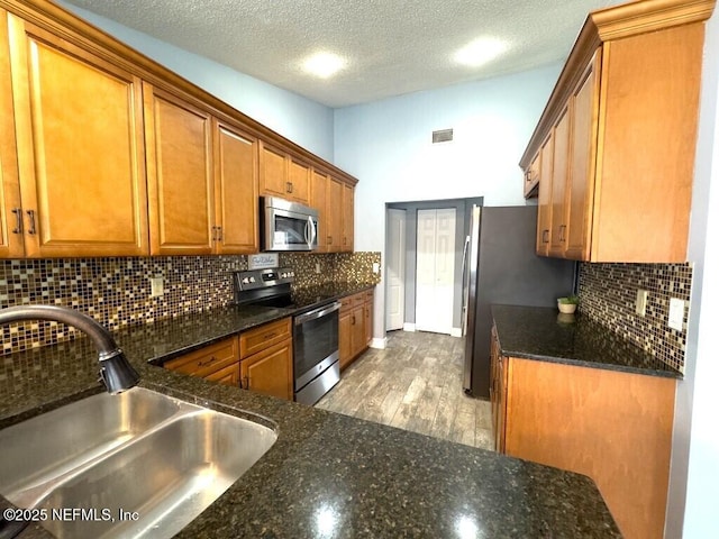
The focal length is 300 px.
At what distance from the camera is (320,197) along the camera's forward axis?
11.0 feet

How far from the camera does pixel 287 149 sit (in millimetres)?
2748

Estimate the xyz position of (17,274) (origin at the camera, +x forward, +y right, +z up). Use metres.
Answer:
(1.39, -1.57, -0.02)

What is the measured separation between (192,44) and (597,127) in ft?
9.41

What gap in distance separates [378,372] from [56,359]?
268cm

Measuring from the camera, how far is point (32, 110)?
1191 mm

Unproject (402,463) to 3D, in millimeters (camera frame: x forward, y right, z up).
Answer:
(688, 98, -440)

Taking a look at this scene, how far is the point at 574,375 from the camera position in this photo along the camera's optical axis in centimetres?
135

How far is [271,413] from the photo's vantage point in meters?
0.87

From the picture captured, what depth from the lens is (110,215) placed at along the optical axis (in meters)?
1.47

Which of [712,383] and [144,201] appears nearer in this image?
[712,383]

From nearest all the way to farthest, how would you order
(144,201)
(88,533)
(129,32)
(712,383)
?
(88,533), (712,383), (144,201), (129,32)

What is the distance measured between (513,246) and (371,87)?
7.87 ft

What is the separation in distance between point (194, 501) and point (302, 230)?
90.0 inches

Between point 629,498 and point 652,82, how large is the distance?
1.71 meters

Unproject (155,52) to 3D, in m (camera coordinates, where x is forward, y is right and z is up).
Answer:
(2.27, -1.53, 1.63)

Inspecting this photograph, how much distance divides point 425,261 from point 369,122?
2168 millimetres

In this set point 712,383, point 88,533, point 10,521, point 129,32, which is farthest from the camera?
point 129,32

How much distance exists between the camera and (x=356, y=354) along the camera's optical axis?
3.63m

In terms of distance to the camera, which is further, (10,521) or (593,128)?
(593,128)

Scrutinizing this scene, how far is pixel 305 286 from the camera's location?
3.64m

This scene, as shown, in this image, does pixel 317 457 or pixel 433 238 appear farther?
pixel 433 238

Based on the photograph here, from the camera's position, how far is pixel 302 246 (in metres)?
2.83
